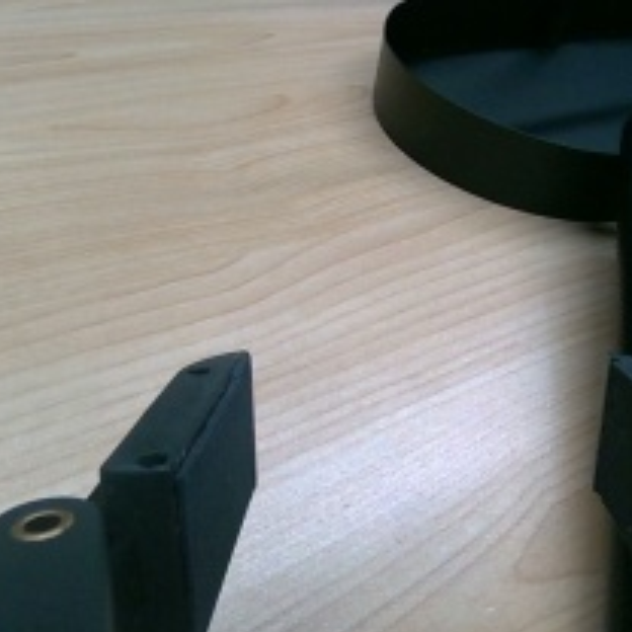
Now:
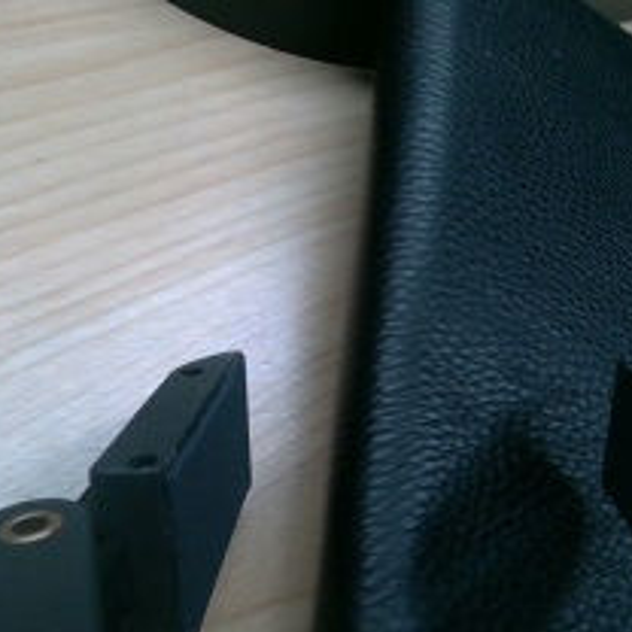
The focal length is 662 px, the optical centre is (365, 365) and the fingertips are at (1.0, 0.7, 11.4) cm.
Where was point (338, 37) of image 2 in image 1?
[576, 202]
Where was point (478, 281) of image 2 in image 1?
out of view
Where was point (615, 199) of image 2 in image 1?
out of view
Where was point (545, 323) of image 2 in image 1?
out of view
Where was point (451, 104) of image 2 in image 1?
out of view
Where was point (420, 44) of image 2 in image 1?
out of view
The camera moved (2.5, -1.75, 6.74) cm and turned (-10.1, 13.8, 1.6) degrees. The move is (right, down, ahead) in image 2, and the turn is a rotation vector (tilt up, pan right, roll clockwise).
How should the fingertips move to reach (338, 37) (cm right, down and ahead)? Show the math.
Same point in image 1: (576, 202)
Lens distortion: small
Without the rotation = (576, 202) rotated by (10.1, -13.8, -1.6) degrees = (411, 78)
Disparity in x = 411 − 338 = 73 px
Pixels from centre = 411 − 365 = 46 px
Depth = (focal length × move right − pixels from centre × move ahead) ÷ disparity = (662 × 2.5 − 46 × 6.74) ÷ 73 = (1655 − 310.04) ÷ 73 = 1344.96 ÷ 73 = 18.4 cm
Right of the camera = (x − centre x) × depth ÷ focal length = (338 − 365) × 18.4 ÷ 662 = -0.8 cm
Down from the camera = (y − centre y) × depth ÷ focal length = (37 − 365) × 18.4 ÷ 662 = -9.1 cm
Offset = (right, down, depth) − fingertips = (-0.8, -9.1, 18.4) − (1.0, 0.7, 11.4) = (-1.8, -9.8, 7.0) cm
Is that point where the fingertips would close? no
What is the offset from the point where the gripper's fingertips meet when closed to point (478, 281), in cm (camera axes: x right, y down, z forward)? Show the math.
Same point in image 1: out of view, so can't triangulate
Estimated depth ≈ 11.5 cm
Right of the camera = (x − centre x) × depth ÷ focal length = (478 − 365) × 11.5 ÷ 662 = 2.0 cm
Down from the camera = (y − centre y) × depth ÷ focal length = (281 − 365) × 11.5 ÷ 662 = -1.5 cm
Offset = (right, down, depth) − fingertips = (2.0, -1.5, 11.5) − (1.0, 0.7, 11.4) = (1.0, -2.2, 0.1) cm
Is that point where the fingertips would close? no
